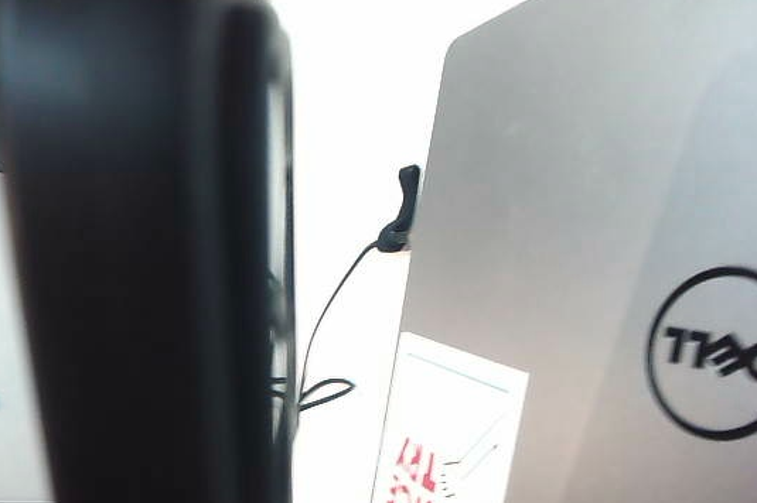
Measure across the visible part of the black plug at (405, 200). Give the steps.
Physical size ≈ 4.8 cm
Endpoints: (389, 252), (417, 165)
Size in pixels = √((417 − 389)² + (252 − 165)²) = 91 px
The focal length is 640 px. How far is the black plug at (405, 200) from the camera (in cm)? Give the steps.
Distance from the camera = focal length × physical size / size in pixels = 640 × 4.8 / 91 = 33.8 cm
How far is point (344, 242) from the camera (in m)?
0.43
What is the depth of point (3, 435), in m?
2.21
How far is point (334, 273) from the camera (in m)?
0.44
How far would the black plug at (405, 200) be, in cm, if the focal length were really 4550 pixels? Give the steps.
Distance from the camera = focal length × physical size / size in pixels = 4550 × 4.8 / 91 = 240.0 cm
